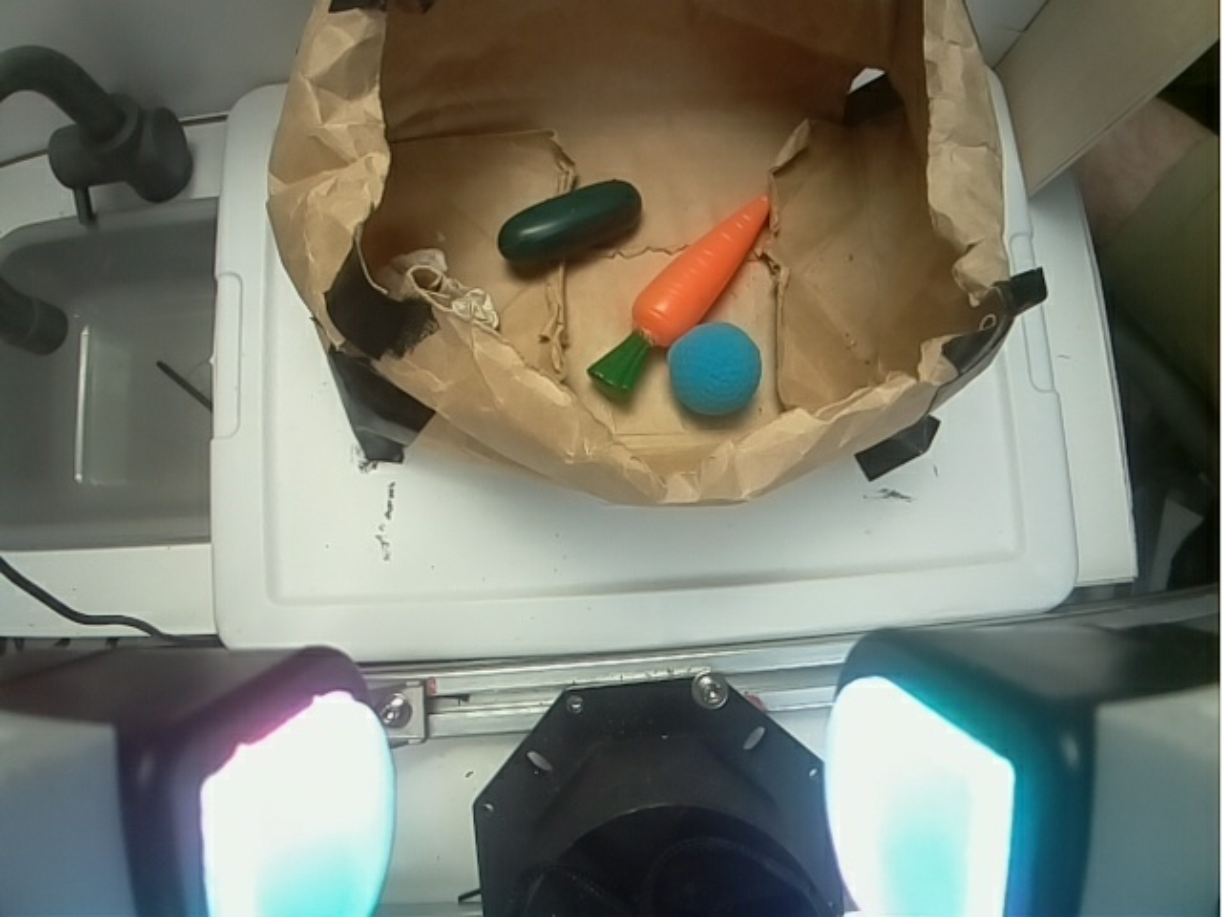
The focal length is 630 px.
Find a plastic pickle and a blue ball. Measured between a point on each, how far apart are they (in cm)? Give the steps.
Plastic pickle: at (568, 220), depth ≈ 28.1 cm
Blue ball: at (715, 367), depth ≈ 26.7 cm
Offset in the image plane ≈ 9.3 cm
Depth offset = 28.1 - 26.7 = 1.4 cm
Distance = √(offset in the image plane² + depth offset²) = √(9.3² + 1.4²) = 9.4 cm
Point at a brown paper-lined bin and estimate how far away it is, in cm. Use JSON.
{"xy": [344, 115], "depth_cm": 19.7}
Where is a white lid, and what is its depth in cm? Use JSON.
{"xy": [631, 556], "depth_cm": 29.3}
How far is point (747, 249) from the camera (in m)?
0.293
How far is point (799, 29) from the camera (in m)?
0.249
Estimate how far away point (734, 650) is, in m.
0.291
